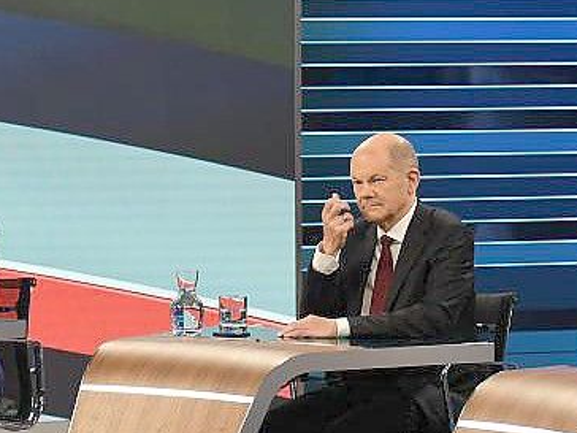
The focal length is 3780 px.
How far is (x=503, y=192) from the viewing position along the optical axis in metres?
16.0

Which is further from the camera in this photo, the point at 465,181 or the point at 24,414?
the point at 465,181

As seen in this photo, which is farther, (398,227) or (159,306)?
(159,306)

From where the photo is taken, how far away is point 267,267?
15.7m

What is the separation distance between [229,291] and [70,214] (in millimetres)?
729

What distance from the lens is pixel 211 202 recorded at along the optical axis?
15674 millimetres

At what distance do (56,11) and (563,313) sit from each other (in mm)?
2536

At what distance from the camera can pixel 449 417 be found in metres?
9.89

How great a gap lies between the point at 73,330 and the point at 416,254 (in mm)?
5761

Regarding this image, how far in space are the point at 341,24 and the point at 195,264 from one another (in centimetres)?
116

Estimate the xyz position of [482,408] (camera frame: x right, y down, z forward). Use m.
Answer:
(0.42, 0.41, 8.12)

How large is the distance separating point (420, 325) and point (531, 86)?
20.8ft

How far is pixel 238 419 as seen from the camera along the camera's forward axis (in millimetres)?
8617

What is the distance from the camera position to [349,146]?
15684mm

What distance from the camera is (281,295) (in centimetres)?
1570

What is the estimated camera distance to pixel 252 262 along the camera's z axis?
618 inches

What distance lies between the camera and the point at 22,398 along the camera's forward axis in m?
10.9

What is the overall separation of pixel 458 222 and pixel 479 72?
19.5 feet

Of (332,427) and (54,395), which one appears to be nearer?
(332,427)

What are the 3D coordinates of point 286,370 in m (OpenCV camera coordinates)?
(-0.01, 0.35, 8.64)

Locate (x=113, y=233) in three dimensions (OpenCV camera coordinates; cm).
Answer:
(-72, 7, 1560)
